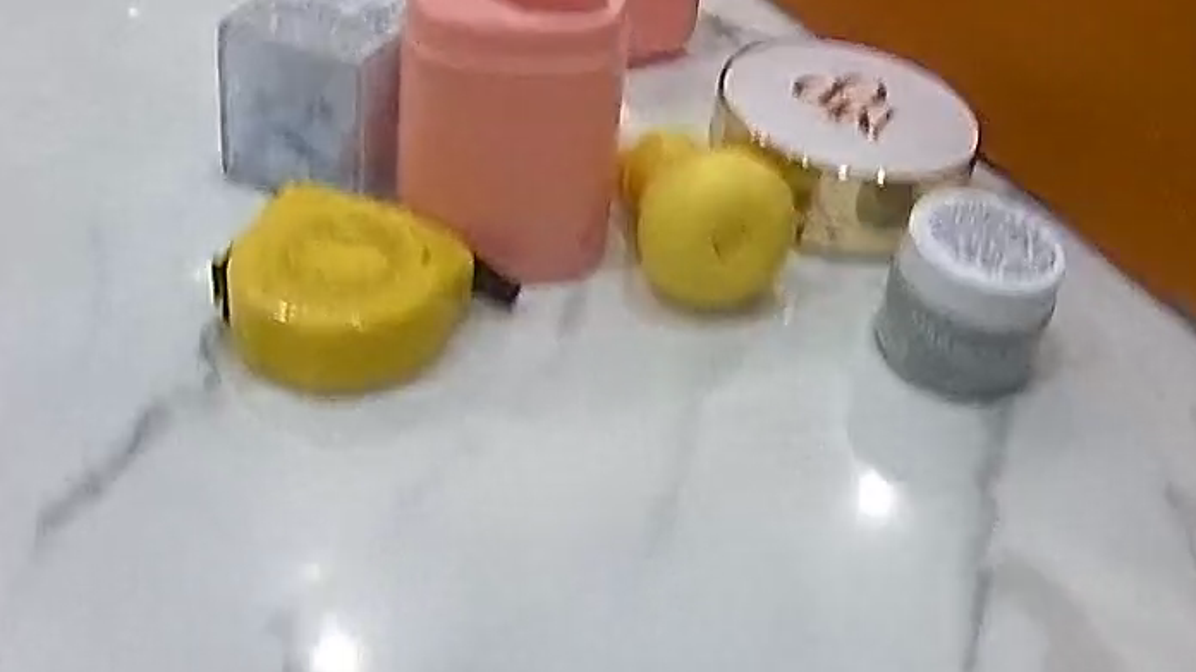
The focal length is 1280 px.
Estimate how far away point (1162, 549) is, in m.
0.260
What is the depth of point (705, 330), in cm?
29.0
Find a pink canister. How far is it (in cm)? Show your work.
Location: (512, 116)
Endpoints: (399, 65), (623, 90)
Apparent size = sqrt((623 - 399)^2 + (90 - 65)^2) = 225 px
True size: about 4.9 cm
Distance = focal length * true size / apparent size = 1280 * 4.9 / 225 = 27.9 cm
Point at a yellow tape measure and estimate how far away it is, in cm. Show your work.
Location: (344, 287)
Endpoints: (223, 269), (457, 324)
Apparent size = sqrt((457 - 223)^2 + (324 - 269)^2) = 240 px
True size: about 5.1 cm
Distance = focal length * true size / apparent size = 1280 * 5.1 / 240 = 27.2 cm
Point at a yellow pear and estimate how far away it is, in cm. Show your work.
Location: (719, 227)
Endpoints: (704, 313), (726, 144)
Apparent size = sqrt((726 - 704)^2 + (313 - 144)^2) = 170 px
True size: about 3.8 cm
Distance = focal length * true size / apparent size = 1280 * 3.8 / 170 = 28.6 cm
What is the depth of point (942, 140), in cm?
31.7
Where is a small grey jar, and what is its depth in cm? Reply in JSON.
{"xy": [971, 287], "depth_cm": 26.6}
